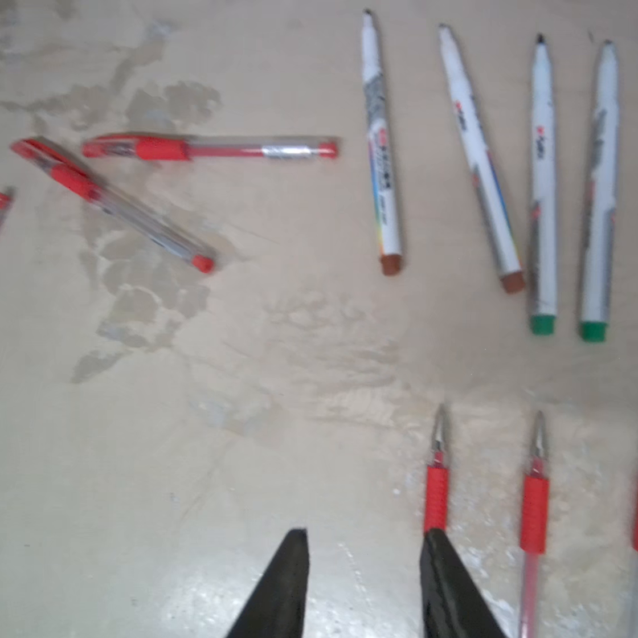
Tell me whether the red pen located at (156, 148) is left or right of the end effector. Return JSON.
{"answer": "left"}
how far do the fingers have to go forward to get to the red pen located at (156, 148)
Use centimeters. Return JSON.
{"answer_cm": 17.2}
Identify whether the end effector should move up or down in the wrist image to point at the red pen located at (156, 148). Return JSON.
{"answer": "up"}
